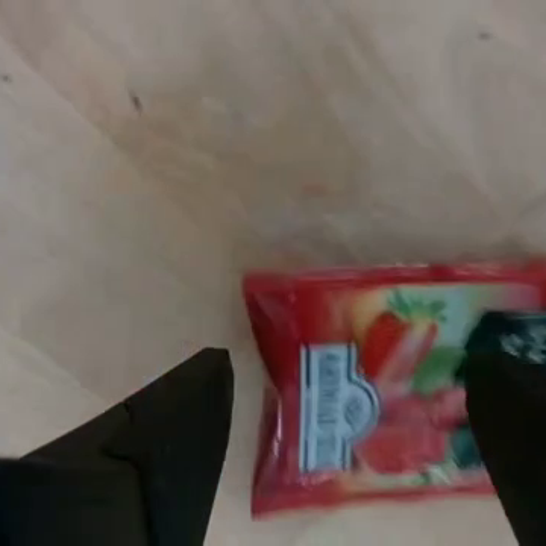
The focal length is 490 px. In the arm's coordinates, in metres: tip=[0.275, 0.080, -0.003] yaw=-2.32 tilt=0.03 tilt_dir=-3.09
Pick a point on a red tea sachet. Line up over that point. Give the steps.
Red tea sachet: pixel (417, 375)
Going straight down, the gripper lands at: (348, 357)
Offset right in the image ≈ 0.016 m
Offset up in the image ≈ -0.006 m
Image right, in the arm's axes = (cos(yaw), sin(yaw)) = (cos(-2.32), sin(-2.32)) = (-0.681, -0.732)
Image up, in the arm's axes = (-sin(yaw), cos(yaw)) = (0.732, -0.681)
Move = offset right × image right + offset up × image up = 0.016 × (-0.681, -0.732) + (-0.006) × (0.732, -0.681) = (-0.015, -0.008) m
Goal = tip + move = (0.275, 0.080) + (-0.015, -0.008) = (0.260, 0.072) m
Distance to move = √((-0.015)² + (-0.008)²) = 0.017 m
Lined up to begin with (within 0.02 m)? 0.017 < 0.02, so yes
